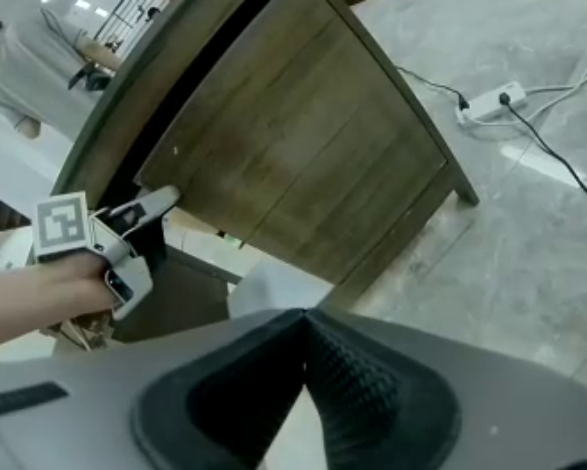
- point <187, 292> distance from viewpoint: 81.9 centimetres
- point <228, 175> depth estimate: 38.9 centimetres
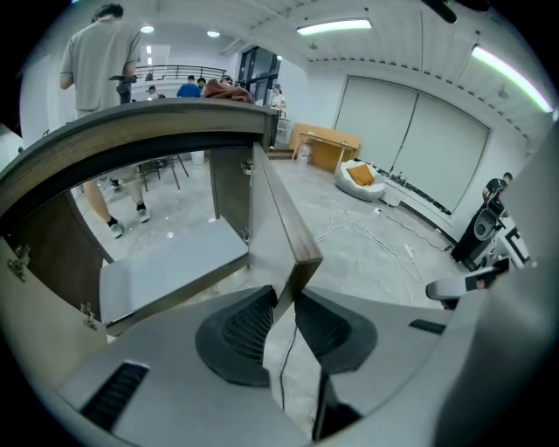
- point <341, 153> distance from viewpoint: 240.8 centimetres
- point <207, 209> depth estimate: 110.4 centimetres
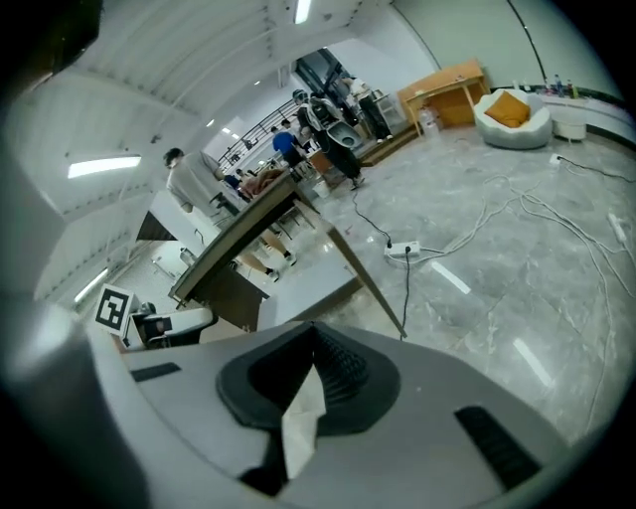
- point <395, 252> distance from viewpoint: 89.0 centimetres
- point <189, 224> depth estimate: 303.8 centimetres
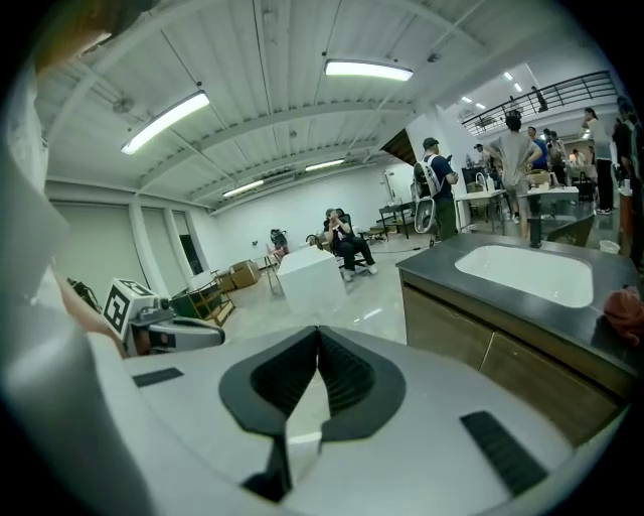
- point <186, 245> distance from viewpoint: 312.8 centimetres
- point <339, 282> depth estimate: 190.7 centimetres
